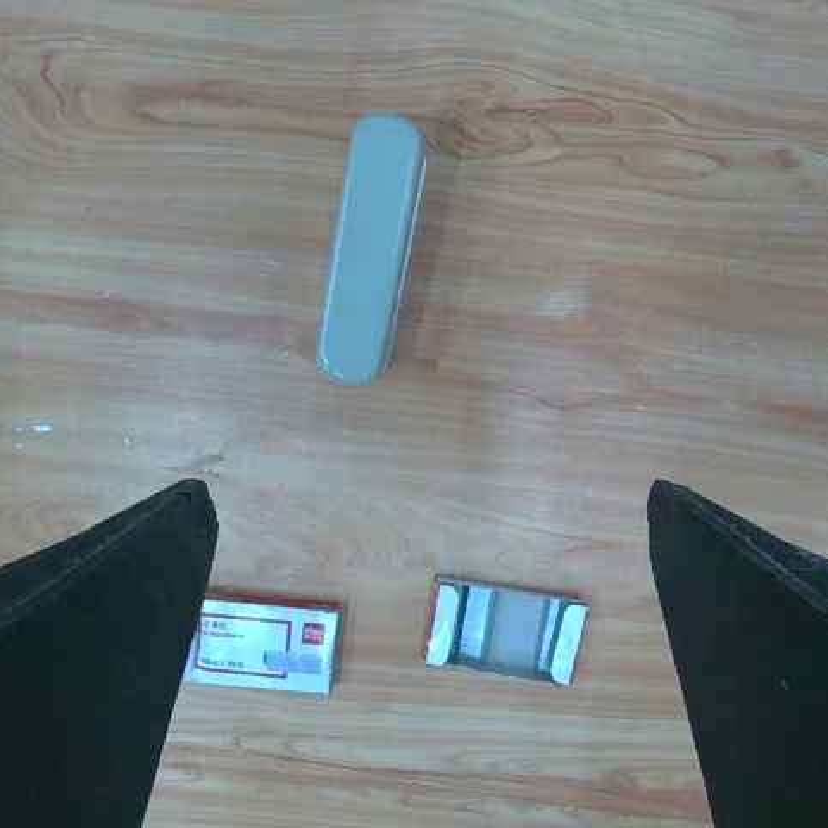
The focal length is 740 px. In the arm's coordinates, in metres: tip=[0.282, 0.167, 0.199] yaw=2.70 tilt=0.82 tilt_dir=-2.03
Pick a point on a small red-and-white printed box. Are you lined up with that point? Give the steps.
Small red-and-white printed box: pixel (264, 646)
Where the gripper would land if lowered vertically: (419, 427)
Offset right in the picture ≈ -0.071 m
Offset up in the picture ≈ -0.097 m
Picture right, in the arm's axes = (cos(yaw), sin(yaw)) = (cos(2.70), sin(2.70)) = (-0.904, 0.427)
Picture up, in the arm's axes = (-sin(yaw), cos(yaw)) = (-0.427, -0.904)
Move = offset right * picture right + offset up * picture up = -0.071 * (-0.904, 0.427) + (-0.097) * (-0.427, -0.904) = (0.106, 0.057) m
New position = tip + move = (0.282, 0.167) + (0.106, 0.057) = (0.388, 0.224) m
Distance to move = sqrt(0.106^2 + 0.057^2) = 0.120 m
Lined up (within 0.02 m)? 0.120 >= 0.02, so no
